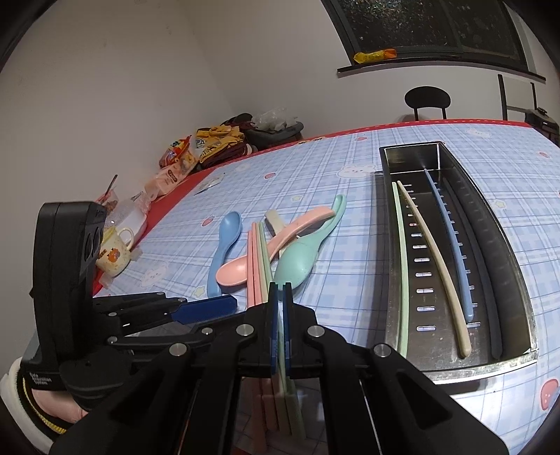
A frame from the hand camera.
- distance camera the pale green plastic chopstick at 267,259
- 21.1 centimeters
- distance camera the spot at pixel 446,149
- 19.5 centimeters
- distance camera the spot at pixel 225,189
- 48.8 centimeters
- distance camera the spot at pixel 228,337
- 7.3 centimeters
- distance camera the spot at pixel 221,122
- 119.6 centimeters
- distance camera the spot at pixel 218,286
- 21.4 centimeters
